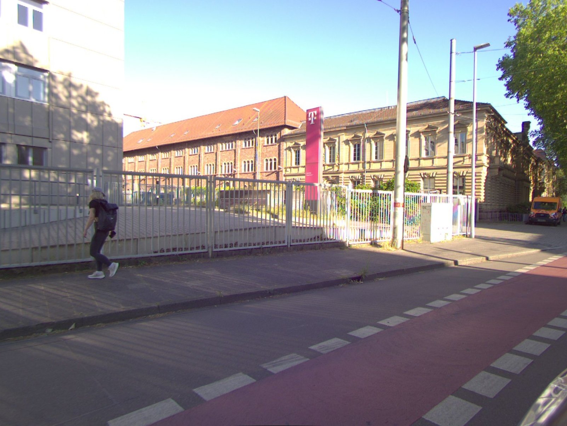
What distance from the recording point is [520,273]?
8.42m

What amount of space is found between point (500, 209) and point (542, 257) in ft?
99.4

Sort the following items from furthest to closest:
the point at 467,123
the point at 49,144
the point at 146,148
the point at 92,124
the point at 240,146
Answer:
1. the point at 146,148
2. the point at 240,146
3. the point at 467,123
4. the point at 92,124
5. the point at 49,144

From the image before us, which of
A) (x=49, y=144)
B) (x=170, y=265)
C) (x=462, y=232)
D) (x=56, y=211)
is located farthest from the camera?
(x=49, y=144)

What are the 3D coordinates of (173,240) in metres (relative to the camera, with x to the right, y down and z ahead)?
(-2.72, 0.65, 8.62)

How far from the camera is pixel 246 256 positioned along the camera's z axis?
29.4 feet

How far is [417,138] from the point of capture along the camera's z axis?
36010 millimetres

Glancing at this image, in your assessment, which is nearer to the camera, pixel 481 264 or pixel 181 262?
pixel 181 262

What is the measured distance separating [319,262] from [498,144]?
114ft

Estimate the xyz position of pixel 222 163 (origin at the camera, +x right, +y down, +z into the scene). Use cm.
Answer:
(-986, -761, 5608)

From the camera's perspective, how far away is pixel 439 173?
34628 millimetres

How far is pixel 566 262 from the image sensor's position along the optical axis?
1017cm

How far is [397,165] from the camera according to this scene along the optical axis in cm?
3713

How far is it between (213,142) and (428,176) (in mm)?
35129

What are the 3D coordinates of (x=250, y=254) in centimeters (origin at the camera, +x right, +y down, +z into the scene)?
(-89, 104, 931)

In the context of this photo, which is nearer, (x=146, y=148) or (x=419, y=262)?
(x=419, y=262)

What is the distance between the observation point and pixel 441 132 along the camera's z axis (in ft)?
113

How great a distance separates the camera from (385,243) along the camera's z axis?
39.0 feet

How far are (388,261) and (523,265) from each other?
12.9ft

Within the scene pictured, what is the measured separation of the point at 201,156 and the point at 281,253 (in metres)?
52.4

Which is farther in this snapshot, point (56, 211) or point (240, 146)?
point (240, 146)

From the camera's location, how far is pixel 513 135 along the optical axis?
44482 millimetres

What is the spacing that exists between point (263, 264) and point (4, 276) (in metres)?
4.88
